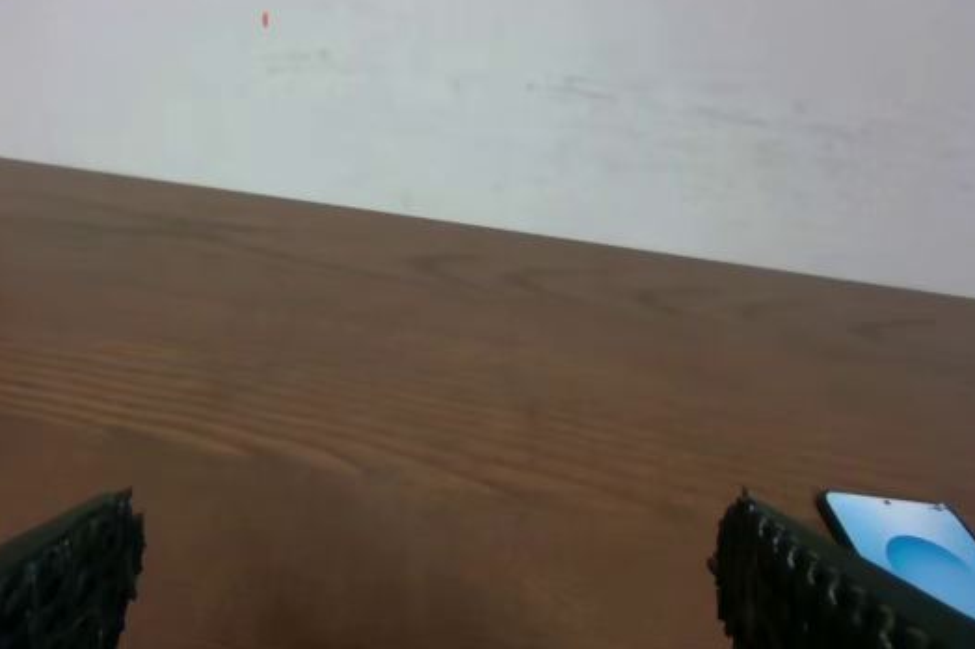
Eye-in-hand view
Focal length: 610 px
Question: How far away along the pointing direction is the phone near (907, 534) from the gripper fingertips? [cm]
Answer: About 16.5cm.

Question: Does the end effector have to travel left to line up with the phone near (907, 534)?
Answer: no

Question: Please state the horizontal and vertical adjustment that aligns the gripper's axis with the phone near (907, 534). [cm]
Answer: Right by 25.3cm, down by 17.4cm.

